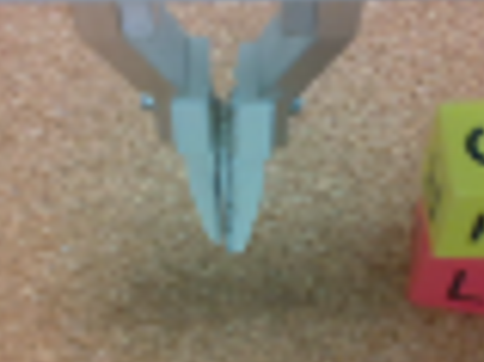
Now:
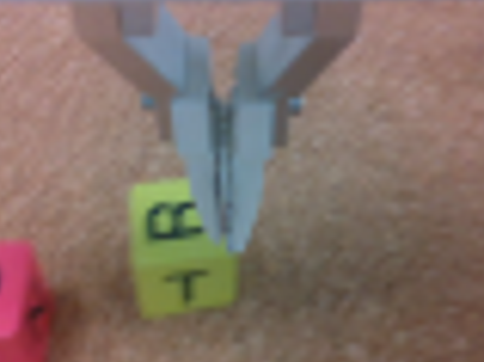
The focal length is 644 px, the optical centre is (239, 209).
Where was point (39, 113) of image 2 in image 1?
[468, 48]
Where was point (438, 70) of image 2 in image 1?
out of view
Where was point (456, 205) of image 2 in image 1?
out of view
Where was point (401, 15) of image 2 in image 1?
out of view
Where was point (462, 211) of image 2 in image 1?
out of view
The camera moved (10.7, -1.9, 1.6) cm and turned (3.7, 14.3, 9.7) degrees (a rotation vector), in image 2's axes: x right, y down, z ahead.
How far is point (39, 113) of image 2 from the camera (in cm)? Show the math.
Match in image 1: (468, 48)
Lens distortion: small
Corrected for the turn = (468, 48) rotated by (-3.7, -14.3, -9.7) degrees = (273, 78)
Shift in x = 273 - 39 = 234 px
Pixels from centre = 273 - 239 = 34 px
Depth = (focal length * move right - pixels from centre * move ahead) / shift = (644 * 10.7 - 34 * 1.6) / 234 = (6890.8 - 54.4) / 234 = 6836.4 / 234 = 29.2 cm
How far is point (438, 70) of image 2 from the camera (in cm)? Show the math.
Match in image 1: out of view, so can't triangulate
Depth ≈ 31.5 cm
